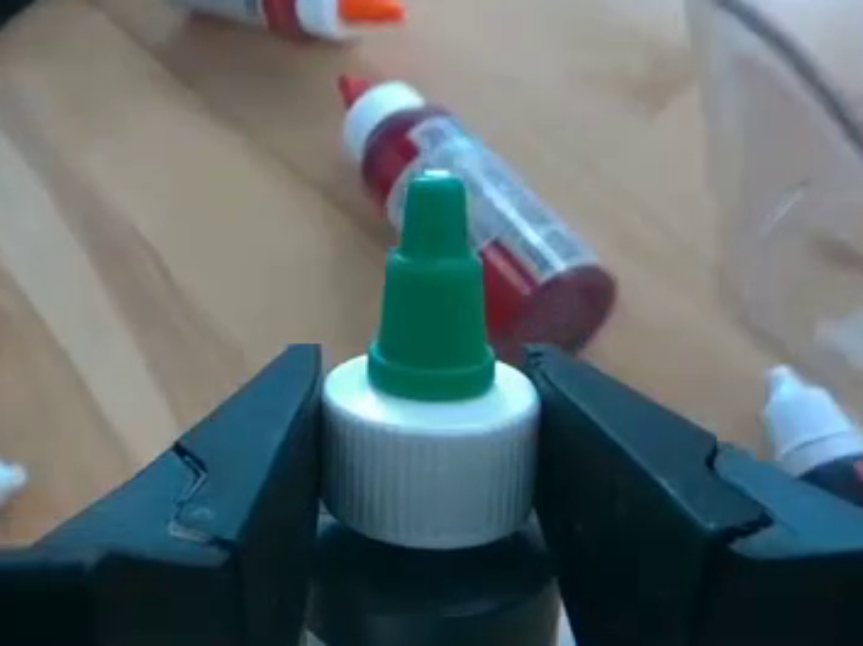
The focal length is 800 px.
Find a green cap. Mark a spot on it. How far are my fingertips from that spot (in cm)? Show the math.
Where the fingertips would meet: at (440, 390), depth: about 10.9 cm
Green cap: at (432, 362), depth: about 9.0 cm
Ahead = object depth - fingertip depth = 9.0 - 10.9 = -1.9 cm
Right of the fingertips: about -0.3 cm
Down from the fingertips: about -0.6 cm
Distance = sqrt(ahead^2 + right^2 + down^2) = sqrt((-1.9)^2 + (-0.3)^2 + (-0.6)^2) = 2.0 cm
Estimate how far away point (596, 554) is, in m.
0.082
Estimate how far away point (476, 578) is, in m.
0.088
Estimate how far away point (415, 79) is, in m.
0.283
